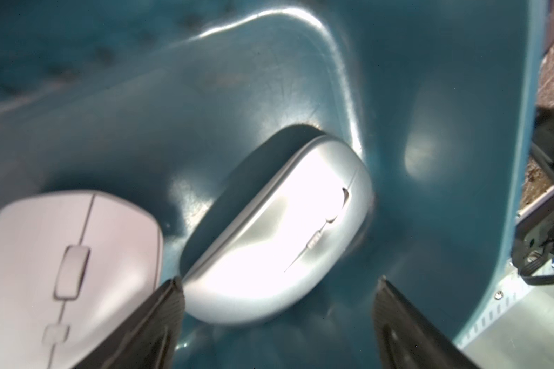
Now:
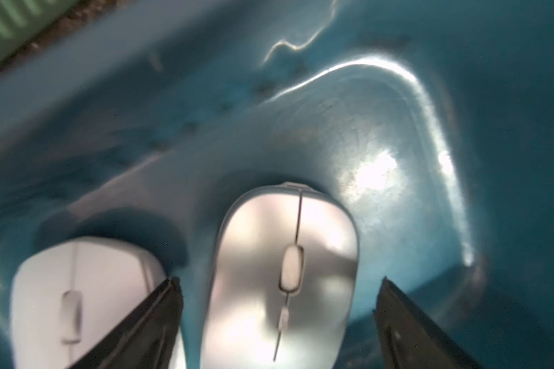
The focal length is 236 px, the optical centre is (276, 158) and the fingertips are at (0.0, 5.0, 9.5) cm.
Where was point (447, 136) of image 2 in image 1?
[354, 92]
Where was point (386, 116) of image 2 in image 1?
[307, 70]
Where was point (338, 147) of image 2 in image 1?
[266, 95]
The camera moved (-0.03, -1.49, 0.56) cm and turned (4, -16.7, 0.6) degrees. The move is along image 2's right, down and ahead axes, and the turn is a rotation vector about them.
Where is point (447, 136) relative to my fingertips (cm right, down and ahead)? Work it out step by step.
Same point in image 1: (354, 92)
Lens distortion: small, but non-square pixels can throw off triangulation
Depth ≈ 9.8 cm
Right of the camera = (x − centre x) × depth ÷ focal length = (447 − 276) × 9.8 ÷ 236 = 7.1 cm
Down from the camera = (y − centre y) × depth ÷ focal length = (136 − 158) × 9.8 ÷ 236 = -0.9 cm
From the fingertips = (right, down, depth) − fingertips = (7.1, -0.9, 9.8) − (0.0, 5.0, 9.5) = (7.1, -5.9, 0.3) cm
Between the fingers? no
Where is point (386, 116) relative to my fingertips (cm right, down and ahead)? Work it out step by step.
Same point in image 1: (307, 70)
Lens distortion: small, but non-square pixels can throw off triangulation
Depth ≈ 9.4 cm
Right of the camera = (x − centre x) × depth ÷ focal length = (386 − 276) × 9.4 ÷ 236 = 4.4 cm
Down from the camera = (y − centre y) × depth ÷ focal length = (116 − 158) × 9.4 ÷ 236 = -1.7 cm
From the fingertips = (right, down, depth) − fingertips = (4.4, -1.7, 9.4) − (0.0, 5.0, 9.5) = (4.4, -6.7, -0.1) cm
Between the fingers? no
